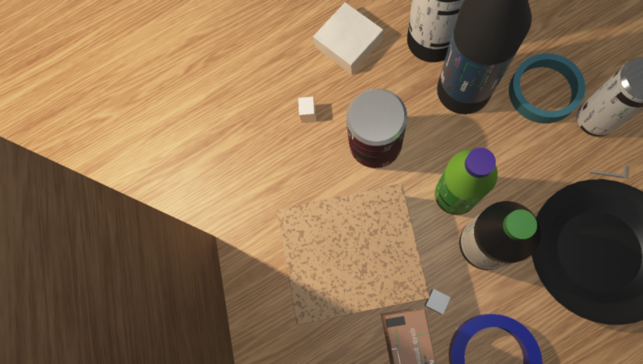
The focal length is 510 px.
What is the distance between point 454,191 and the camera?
1.908ft

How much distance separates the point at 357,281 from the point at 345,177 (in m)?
0.163

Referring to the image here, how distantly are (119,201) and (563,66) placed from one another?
1.966 feet

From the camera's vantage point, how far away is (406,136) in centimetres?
71.5

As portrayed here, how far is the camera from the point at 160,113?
0.759 m

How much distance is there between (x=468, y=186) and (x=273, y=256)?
0.281m

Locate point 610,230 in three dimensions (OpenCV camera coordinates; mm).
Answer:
(373, 62, 656)

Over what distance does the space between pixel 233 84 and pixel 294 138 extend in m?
0.129

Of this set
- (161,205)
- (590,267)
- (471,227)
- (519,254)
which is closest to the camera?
(519,254)

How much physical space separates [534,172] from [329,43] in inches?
13.23

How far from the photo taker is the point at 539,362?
0.607 meters

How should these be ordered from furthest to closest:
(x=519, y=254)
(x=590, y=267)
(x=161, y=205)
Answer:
(x=161, y=205), (x=590, y=267), (x=519, y=254)

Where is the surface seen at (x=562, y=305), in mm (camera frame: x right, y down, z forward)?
(305, 157, 643)

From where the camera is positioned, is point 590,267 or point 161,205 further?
point 161,205

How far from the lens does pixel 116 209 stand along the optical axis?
1.380 feet

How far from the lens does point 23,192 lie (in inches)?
11.94

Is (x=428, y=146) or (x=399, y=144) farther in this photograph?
(x=428, y=146)

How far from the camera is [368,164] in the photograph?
27.29 inches

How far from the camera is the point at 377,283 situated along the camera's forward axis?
602 millimetres

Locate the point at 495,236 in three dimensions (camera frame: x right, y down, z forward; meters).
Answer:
(0.185, 0.058, 0.540)

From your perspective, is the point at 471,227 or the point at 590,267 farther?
the point at 590,267

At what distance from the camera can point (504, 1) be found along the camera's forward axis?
491 mm

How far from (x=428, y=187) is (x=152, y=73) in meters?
0.449
